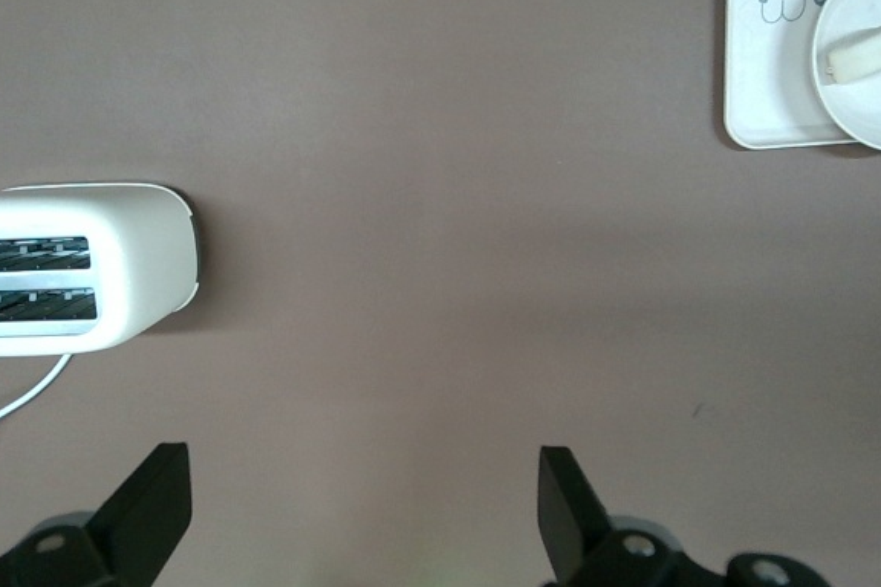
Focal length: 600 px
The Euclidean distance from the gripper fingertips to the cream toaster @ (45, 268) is 0.44m.
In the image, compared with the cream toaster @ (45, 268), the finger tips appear lower.
